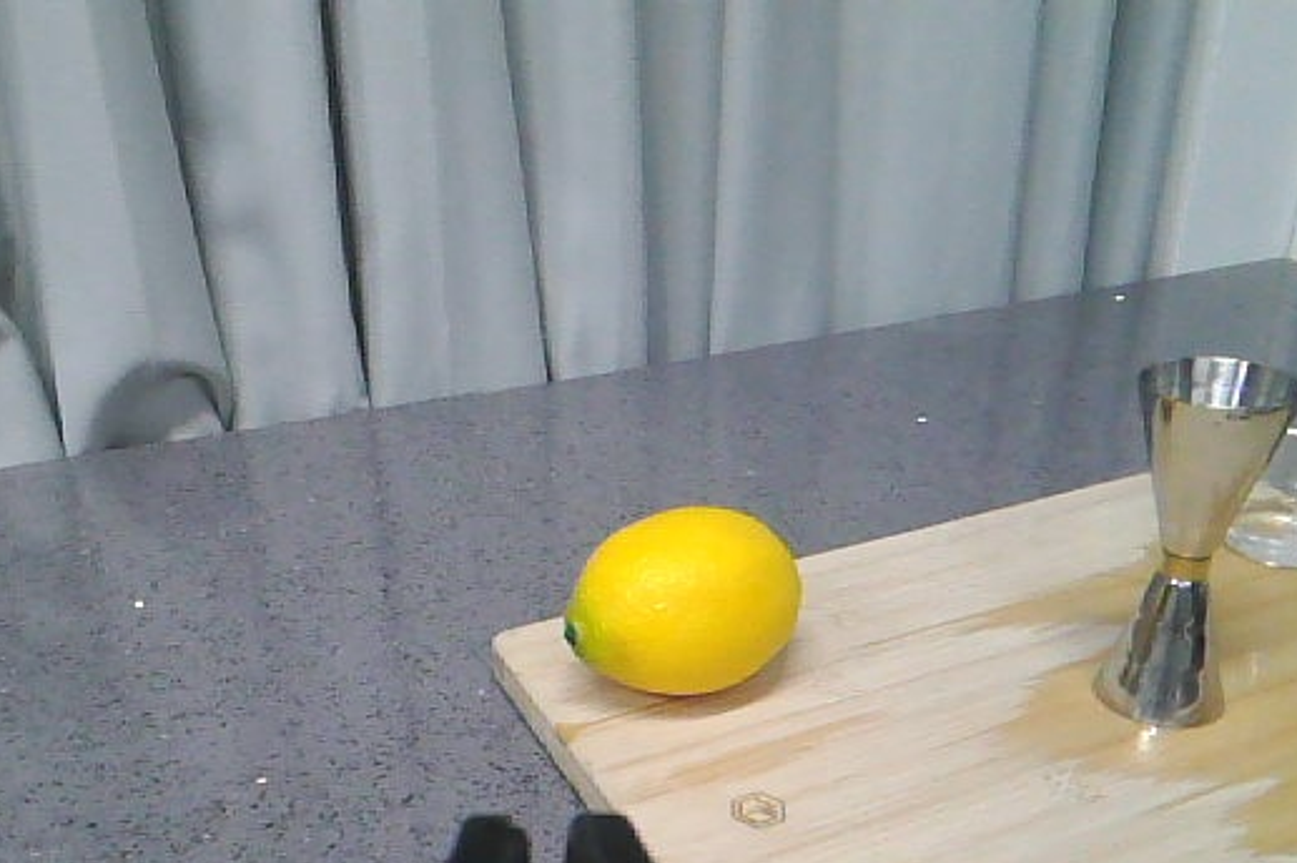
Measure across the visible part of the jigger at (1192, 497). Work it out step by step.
Real size: about 12.1 cm
Edges: (1134, 717), (1228, 361)
Apparent size = sqrt((1228 - 1134)^2 + (717 - 361)^2) = 368 px
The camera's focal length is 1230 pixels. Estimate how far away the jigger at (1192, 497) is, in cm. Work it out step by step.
Depth = focal length * real size / apparent size = 1230 * 12.1 / 368 = 40.4 cm
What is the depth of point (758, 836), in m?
0.374
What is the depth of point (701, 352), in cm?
84.9
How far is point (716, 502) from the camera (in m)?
0.633
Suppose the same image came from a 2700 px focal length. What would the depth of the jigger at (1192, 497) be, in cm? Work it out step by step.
Depth = focal length * real size / apparent size = 2700 * 12.1 / 368 = 88.8 cm
